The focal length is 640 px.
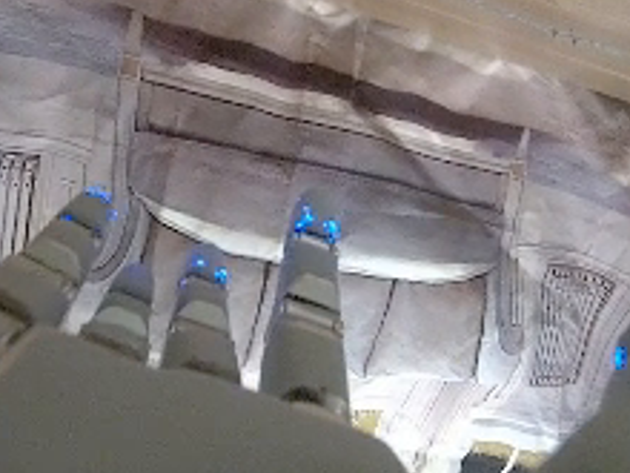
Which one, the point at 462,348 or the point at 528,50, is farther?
the point at 462,348

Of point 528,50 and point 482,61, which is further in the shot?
point 482,61

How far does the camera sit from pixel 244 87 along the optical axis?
29.72 inches

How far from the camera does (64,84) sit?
2.320 feet

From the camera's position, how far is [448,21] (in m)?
0.72

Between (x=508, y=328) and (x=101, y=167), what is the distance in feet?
2.06

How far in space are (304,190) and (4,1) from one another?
1.312 ft

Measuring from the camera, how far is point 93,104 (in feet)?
2.37

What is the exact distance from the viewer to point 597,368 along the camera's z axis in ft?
3.65

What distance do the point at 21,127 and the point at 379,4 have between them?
0.43 metres

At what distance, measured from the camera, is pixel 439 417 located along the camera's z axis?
1.03 metres

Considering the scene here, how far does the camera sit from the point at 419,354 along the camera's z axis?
0.93 m

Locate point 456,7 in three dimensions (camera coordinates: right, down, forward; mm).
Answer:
(136, -206, 624)

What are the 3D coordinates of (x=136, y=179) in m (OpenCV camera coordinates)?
(-0.216, -0.064, 0.746)

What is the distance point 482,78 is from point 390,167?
186mm

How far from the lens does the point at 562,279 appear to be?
1040 millimetres

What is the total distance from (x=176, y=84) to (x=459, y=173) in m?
0.42

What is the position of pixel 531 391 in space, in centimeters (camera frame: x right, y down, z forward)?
(34.5, 23.0, 106.1)

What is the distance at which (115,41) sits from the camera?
28.07 inches

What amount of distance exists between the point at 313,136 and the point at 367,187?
9.9cm
